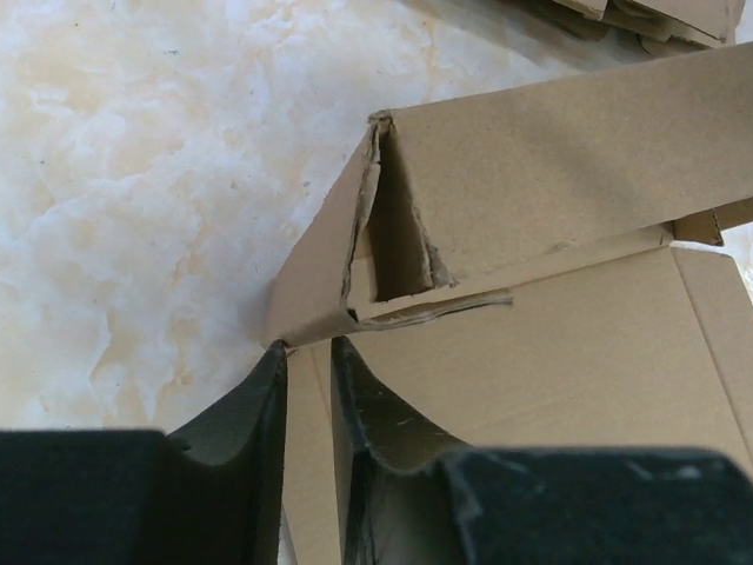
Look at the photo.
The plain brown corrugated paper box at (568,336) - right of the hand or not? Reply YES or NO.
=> YES.
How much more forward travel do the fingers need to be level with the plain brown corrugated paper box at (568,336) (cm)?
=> Around 4.9 centimetres to go.
